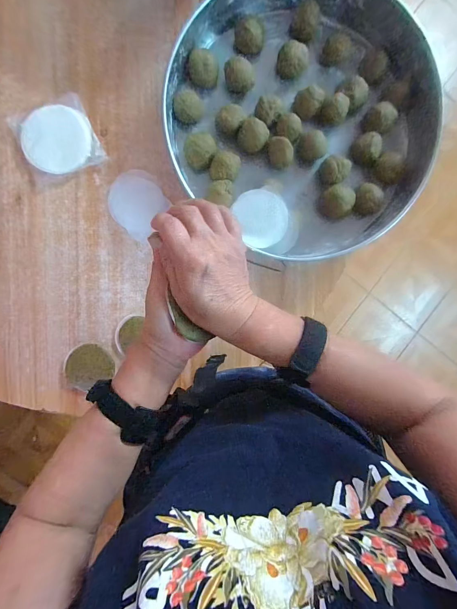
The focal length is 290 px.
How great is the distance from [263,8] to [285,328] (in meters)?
0.549

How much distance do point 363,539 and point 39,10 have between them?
2.591 feet

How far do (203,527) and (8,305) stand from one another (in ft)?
1.678

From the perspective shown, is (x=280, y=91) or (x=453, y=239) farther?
(x=453, y=239)

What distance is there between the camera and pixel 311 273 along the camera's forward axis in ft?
1.740

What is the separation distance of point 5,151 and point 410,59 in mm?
682

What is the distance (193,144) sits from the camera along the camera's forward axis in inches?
18.31

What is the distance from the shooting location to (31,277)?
0.504m

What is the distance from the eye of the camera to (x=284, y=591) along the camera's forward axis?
0.150 m

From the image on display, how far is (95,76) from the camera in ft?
1.594

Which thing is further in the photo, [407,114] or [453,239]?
[453,239]

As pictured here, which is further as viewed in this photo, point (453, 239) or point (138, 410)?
point (453, 239)

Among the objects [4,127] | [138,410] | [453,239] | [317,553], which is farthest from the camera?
[453,239]

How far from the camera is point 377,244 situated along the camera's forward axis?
1501mm

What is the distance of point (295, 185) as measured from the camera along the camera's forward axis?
1.714 ft

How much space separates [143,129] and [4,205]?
27.0 centimetres

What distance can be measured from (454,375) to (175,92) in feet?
5.548

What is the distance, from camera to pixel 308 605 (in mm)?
142

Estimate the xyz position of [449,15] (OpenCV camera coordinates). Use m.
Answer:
(1.004, -1.316, 1.317)

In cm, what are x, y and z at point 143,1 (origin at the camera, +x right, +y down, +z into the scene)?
(-14.0, -50.0, 48.1)

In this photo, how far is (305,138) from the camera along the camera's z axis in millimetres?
492

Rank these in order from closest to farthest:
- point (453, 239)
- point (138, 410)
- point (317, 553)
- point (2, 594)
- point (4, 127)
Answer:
point (317, 553)
point (2, 594)
point (138, 410)
point (4, 127)
point (453, 239)

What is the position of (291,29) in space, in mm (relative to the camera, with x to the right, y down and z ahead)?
(105, -463, 488)
